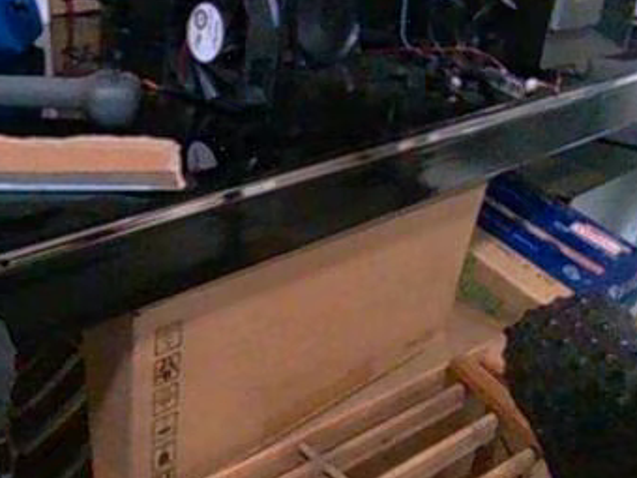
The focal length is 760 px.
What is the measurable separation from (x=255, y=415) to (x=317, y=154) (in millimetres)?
228

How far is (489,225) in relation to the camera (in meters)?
0.93

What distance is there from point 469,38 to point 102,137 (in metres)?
0.42

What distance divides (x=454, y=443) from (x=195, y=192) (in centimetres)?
29.6

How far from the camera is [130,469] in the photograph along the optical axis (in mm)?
548

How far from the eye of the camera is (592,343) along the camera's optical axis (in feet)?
0.29

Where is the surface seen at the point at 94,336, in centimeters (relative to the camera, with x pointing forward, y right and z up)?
(50.0, -15.2, -6.6)

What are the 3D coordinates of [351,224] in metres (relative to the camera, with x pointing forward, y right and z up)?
(0.596, 0.023, 0.011)

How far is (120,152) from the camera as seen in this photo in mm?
497

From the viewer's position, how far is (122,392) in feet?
1.70

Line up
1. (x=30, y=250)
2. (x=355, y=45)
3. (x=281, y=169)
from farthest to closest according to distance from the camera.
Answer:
(x=355, y=45)
(x=281, y=169)
(x=30, y=250)

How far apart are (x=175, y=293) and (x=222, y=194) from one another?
70mm

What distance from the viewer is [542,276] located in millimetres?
863

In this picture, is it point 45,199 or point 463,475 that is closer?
point 45,199

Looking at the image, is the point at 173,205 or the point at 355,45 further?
the point at 355,45

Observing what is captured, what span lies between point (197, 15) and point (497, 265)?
432mm

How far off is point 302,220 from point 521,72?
13.51 inches

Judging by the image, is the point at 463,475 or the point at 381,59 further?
the point at 381,59

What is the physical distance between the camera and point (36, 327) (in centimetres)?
41.2

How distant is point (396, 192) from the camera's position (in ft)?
2.06

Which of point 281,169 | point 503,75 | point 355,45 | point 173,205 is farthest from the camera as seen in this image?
point 355,45

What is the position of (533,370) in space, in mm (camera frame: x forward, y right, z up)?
(98, 26, -16)

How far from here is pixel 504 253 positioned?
0.88 m
